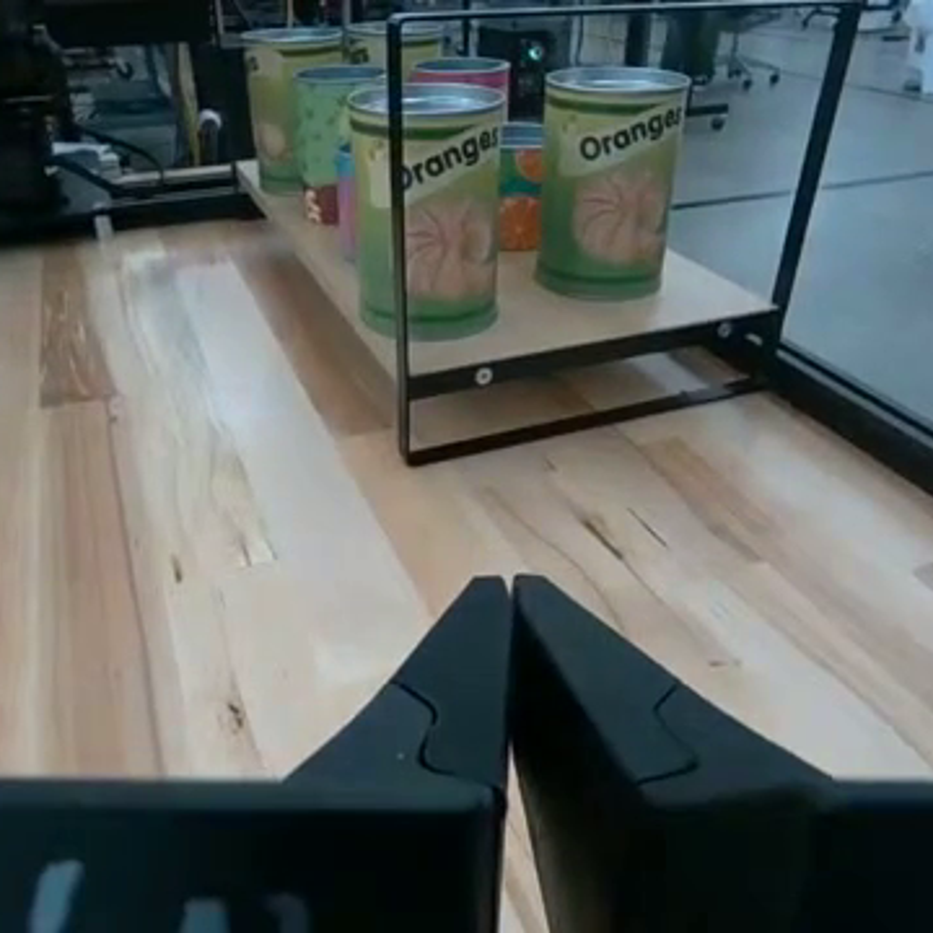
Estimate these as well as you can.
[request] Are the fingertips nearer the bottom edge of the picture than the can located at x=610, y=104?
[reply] Yes
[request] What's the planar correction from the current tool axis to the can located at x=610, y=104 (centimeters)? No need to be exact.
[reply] Right by 7 cm, up by 8 cm
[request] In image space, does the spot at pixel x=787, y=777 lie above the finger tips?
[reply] No
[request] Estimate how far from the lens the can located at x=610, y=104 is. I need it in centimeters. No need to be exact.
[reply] 38 cm
